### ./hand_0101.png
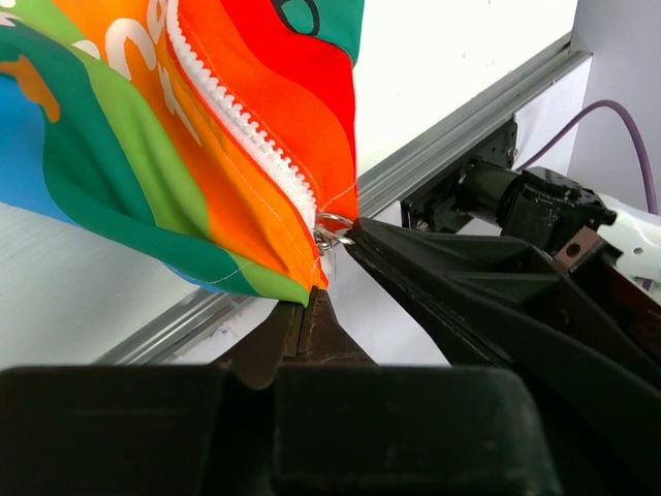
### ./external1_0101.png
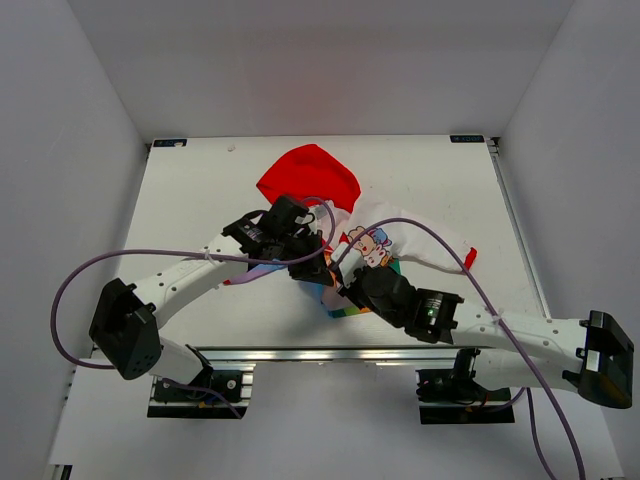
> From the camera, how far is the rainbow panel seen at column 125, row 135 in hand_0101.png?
14.2 centimetres
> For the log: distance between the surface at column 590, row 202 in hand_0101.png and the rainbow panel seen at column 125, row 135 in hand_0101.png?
37.5 centimetres
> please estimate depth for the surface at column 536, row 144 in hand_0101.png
56.7 centimetres
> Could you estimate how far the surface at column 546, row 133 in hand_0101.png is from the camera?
57.6 centimetres
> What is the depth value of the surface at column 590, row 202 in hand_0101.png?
35.7 centimetres
